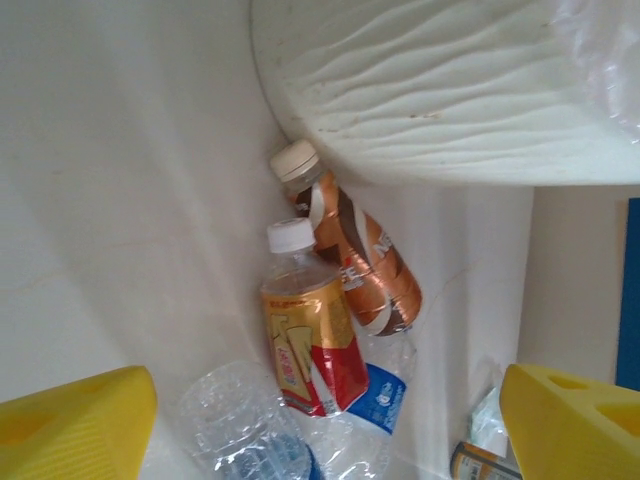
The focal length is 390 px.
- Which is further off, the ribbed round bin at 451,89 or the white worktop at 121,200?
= white worktop
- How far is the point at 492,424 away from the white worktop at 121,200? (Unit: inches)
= 23
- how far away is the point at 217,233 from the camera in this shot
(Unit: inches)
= 10
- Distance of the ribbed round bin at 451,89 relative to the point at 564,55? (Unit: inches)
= 2
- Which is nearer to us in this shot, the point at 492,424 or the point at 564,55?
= point at 564,55
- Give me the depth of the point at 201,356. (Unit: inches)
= 10
